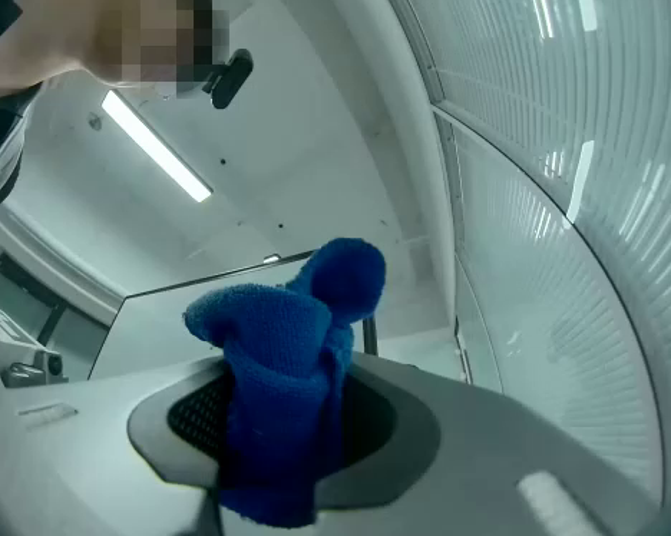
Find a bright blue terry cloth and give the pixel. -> (284, 370)
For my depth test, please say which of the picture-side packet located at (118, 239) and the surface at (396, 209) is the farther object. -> Can't see any picture-side packet.
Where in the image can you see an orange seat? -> Not found.
